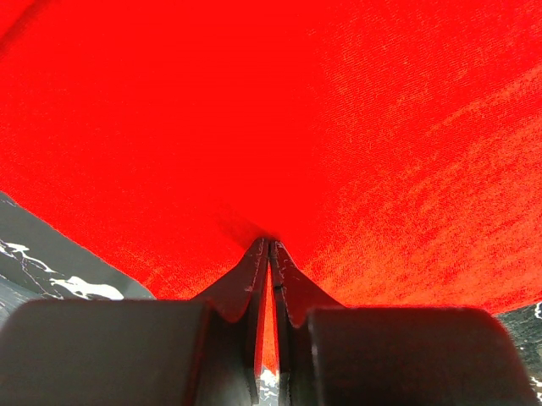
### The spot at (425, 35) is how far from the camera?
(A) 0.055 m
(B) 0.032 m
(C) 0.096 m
(C) 0.096 m

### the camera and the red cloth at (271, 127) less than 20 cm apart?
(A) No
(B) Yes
(B) Yes

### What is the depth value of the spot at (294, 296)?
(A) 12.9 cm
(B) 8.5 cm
(B) 8.5 cm

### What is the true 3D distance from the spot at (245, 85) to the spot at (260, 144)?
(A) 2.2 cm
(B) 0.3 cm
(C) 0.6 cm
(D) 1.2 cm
(A) 2.2 cm

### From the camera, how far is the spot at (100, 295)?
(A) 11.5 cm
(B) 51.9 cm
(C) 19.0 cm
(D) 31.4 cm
(C) 19.0 cm

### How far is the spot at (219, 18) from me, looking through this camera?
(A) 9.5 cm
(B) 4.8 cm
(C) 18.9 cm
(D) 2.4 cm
(A) 9.5 cm

